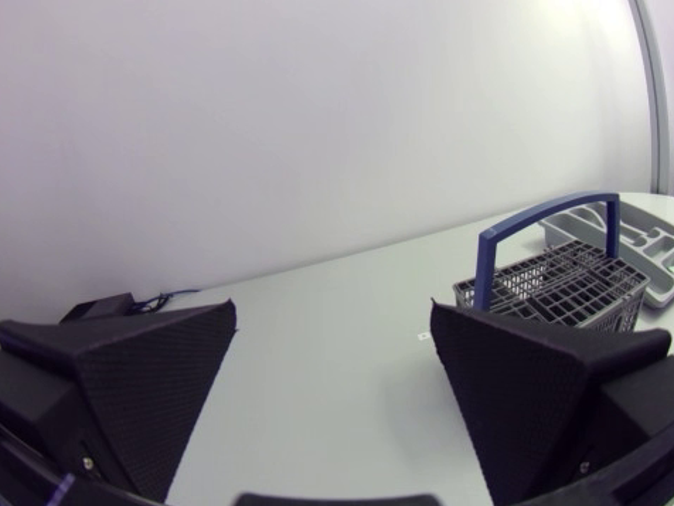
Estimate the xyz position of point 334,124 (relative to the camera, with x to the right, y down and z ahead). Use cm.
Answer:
(-0.5, -29.8, 70.1)

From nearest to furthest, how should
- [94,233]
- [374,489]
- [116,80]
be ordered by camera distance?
[374,489]
[116,80]
[94,233]

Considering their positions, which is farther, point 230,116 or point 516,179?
point 516,179

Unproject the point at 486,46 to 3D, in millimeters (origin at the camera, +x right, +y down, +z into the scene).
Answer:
(401, -541, 656)

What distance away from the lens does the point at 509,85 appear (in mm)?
703

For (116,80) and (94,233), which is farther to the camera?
(94,233)

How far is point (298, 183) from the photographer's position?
0.74m

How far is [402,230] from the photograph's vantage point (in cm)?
82.3

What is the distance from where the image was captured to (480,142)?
758 millimetres

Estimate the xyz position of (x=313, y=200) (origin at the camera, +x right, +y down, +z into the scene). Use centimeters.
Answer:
(-5.6, -12.6, 76.5)

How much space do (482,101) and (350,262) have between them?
548 mm

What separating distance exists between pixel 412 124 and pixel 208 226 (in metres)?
0.56

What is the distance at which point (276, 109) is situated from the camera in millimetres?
672

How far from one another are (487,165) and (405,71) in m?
0.34

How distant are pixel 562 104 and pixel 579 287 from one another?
80.1cm

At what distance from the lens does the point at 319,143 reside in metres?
0.71

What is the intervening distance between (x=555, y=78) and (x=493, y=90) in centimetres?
26.5

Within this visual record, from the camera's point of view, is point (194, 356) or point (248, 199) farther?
point (248, 199)

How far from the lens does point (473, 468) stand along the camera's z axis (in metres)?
0.25

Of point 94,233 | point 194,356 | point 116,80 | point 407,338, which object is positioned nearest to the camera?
point 194,356

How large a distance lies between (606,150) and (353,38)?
97.1 centimetres

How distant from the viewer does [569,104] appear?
0.74m

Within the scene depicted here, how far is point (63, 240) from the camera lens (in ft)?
2.31
